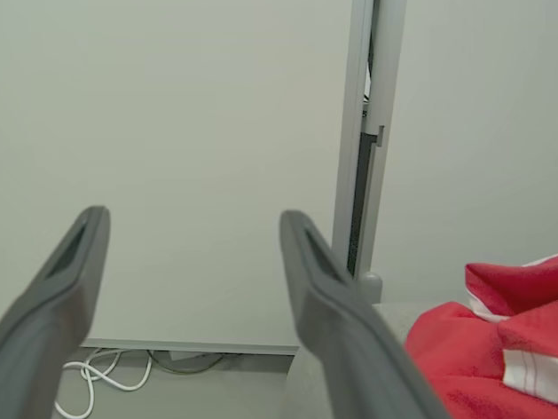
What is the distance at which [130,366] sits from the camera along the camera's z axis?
86.6cm

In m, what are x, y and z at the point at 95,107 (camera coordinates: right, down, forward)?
(-0.300, -0.167, 0.669)

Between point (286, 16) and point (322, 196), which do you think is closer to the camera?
point (286, 16)

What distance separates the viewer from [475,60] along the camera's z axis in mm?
701

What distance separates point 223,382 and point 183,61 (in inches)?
23.88

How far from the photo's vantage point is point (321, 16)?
662mm

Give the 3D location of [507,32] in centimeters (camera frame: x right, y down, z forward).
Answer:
(33.1, -26.0, 69.0)

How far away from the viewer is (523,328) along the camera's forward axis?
31.9 cm

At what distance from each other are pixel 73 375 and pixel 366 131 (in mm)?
724

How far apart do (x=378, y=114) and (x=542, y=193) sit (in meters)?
0.304

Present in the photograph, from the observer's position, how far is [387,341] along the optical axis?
7.9 cm

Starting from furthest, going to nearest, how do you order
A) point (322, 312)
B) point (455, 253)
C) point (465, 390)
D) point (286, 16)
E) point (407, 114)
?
point (455, 253), point (407, 114), point (286, 16), point (465, 390), point (322, 312)

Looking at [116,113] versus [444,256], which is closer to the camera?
[116,113]

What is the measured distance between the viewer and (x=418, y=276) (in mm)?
829

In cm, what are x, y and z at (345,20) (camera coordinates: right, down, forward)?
(9.6, -28.1, 66.7)

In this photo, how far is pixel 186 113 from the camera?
688mm

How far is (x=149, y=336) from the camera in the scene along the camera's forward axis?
0.827 m

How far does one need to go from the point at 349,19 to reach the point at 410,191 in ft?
0.962

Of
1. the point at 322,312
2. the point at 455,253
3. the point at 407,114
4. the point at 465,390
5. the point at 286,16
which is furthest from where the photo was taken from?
the point at 455,253

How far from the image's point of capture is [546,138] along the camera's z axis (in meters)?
0.752

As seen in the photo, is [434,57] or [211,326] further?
[211,326]

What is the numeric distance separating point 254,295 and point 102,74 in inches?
18.50

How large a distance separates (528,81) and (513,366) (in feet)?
1.864
